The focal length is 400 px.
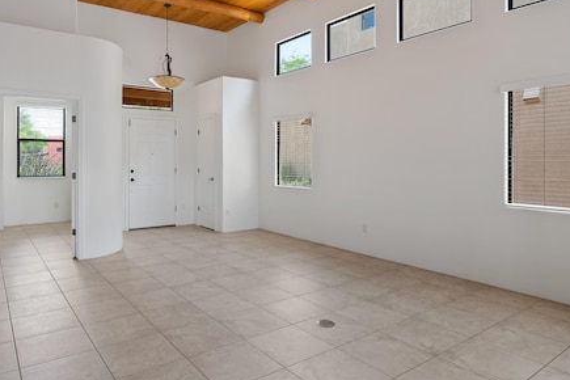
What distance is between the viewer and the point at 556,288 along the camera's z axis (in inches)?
154

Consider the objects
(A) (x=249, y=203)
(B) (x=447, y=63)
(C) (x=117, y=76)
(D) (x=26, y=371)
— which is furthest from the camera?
(A) (x=249, y=203)

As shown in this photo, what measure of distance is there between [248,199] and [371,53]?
340 cm

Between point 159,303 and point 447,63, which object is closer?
point 159,303

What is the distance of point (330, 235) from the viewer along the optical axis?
607 centimetres

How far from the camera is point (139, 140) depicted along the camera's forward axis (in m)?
7.18

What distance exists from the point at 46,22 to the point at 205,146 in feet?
10.9

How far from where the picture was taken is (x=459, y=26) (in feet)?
14.4

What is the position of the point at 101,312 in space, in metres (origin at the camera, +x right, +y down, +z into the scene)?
(-1.59, 1.05, 3.40)

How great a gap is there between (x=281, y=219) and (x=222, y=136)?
178cm

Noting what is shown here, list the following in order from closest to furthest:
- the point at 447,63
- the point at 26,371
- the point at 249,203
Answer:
1. the point at 26,371
2. the point at 447,63
3. the point at 249,203

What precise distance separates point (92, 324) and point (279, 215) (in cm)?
415

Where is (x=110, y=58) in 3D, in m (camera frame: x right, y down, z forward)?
(-2.46, -1.86, 5.32)

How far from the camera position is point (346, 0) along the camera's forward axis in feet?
18.3

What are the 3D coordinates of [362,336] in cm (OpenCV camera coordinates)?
(56, 107, 313)

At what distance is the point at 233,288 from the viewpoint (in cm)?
412

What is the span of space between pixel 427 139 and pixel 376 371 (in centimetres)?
293

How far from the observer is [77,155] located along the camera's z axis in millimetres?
4992

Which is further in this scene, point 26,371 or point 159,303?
point 159,303

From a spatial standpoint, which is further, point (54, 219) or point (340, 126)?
point (54, 219)

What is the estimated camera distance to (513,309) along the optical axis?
147 inches

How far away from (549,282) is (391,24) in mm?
3278

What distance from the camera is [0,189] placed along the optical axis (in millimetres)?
6902
